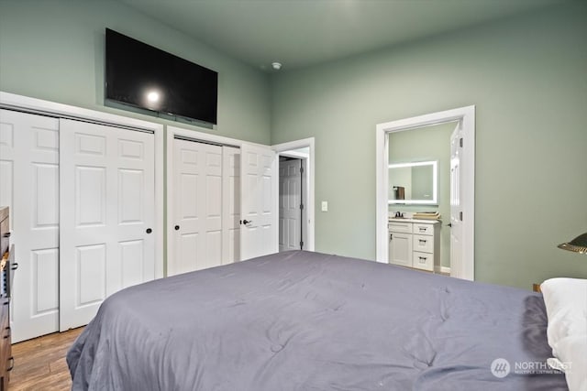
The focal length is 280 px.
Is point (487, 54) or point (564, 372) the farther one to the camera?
point (487, 54)

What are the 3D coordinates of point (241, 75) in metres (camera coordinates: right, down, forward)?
(-0.70, -1.62, 3.76)

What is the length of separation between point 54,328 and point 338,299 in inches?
103

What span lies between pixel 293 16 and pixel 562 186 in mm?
2780

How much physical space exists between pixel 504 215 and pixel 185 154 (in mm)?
3276

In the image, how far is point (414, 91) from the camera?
296cm

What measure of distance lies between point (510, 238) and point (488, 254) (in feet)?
0.74

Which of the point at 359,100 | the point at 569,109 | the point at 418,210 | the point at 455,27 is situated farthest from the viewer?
the point at 418,210

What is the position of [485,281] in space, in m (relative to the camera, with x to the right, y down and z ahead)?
(1.78, 0.80, 2.58)

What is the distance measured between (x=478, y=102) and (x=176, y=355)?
3.06 m

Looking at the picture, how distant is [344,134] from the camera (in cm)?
343

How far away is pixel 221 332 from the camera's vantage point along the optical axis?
0.92m

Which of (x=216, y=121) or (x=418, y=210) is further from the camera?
(x=418, y=210)

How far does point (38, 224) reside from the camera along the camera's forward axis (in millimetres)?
2287

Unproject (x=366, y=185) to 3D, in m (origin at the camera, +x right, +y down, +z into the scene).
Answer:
(0.85, -0.12, 3.26)

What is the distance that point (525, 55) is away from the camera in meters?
2.43

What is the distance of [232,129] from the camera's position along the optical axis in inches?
143

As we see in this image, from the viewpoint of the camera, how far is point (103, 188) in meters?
2.59

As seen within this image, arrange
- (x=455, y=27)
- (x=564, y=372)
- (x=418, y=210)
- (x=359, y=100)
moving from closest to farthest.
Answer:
(x=564, y=372) → (x=455, y=27) → (x=359, y=100) → (x=418, y=210)

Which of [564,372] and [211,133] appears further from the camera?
[211,133]

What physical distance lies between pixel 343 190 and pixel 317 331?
8.59ft

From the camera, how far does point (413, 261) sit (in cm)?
439

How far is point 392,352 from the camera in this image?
2.70ft
